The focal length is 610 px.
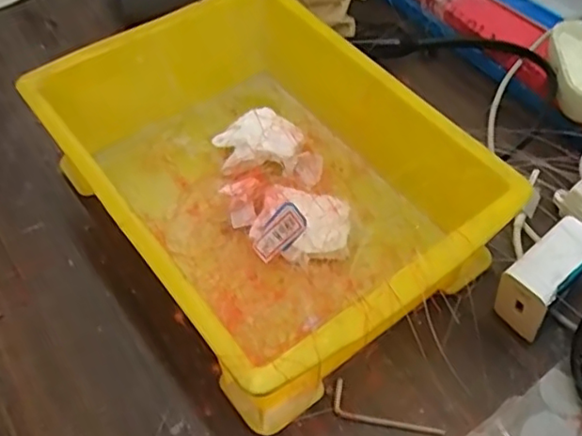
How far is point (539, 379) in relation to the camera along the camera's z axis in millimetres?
322

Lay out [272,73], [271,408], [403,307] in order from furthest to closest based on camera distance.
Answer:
[272,73] > [271,408] > [403,307]

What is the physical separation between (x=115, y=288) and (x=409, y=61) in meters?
0.286

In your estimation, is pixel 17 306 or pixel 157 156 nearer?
pixel 17 306

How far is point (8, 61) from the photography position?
0.494 metres

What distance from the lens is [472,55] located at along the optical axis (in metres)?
0.472

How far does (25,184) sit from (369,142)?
22.4 centimetres

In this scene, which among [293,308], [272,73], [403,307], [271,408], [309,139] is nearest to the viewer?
[403,307]

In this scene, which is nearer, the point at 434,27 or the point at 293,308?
the point at 293,308

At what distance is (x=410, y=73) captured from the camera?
0.495 meters

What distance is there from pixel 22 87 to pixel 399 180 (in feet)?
0.727

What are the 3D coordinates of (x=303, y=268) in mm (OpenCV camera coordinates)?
(7, 29, 354)

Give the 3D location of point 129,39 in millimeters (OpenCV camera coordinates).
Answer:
(-101, -111, 387)

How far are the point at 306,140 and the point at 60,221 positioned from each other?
16.4 centimetres

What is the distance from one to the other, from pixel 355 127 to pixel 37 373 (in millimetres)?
222

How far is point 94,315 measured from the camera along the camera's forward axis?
0.344 meters

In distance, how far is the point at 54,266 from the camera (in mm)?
370

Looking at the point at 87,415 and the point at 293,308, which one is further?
the point at 293,308

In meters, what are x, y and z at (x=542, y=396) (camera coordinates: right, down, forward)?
(0.132, 0.094, 0.316)

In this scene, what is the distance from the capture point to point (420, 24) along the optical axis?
488 millimetres

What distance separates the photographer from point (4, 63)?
480mm

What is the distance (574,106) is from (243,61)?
0.763 ft

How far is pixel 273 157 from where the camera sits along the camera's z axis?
0.388 metres
